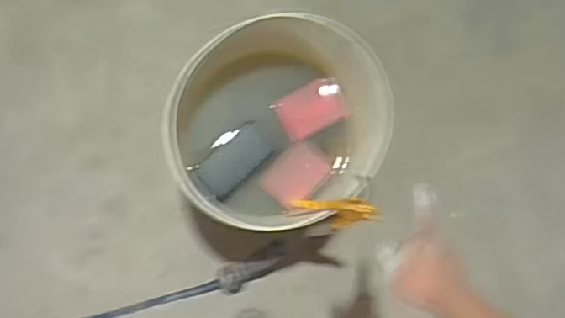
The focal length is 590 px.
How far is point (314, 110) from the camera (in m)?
0.972
